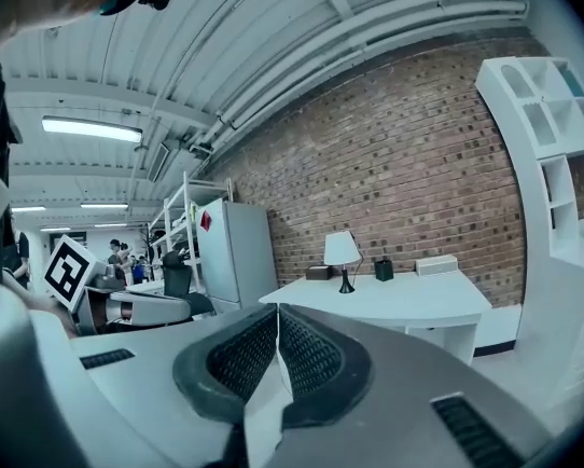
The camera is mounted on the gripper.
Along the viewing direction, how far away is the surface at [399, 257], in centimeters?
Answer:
107 cm
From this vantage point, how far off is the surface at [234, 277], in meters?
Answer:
1.22 m
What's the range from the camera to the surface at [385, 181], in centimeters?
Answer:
108 cm
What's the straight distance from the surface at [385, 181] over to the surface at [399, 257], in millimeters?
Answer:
556 mm
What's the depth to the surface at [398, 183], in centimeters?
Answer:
103 cm
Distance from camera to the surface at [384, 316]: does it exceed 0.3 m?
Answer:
Yep
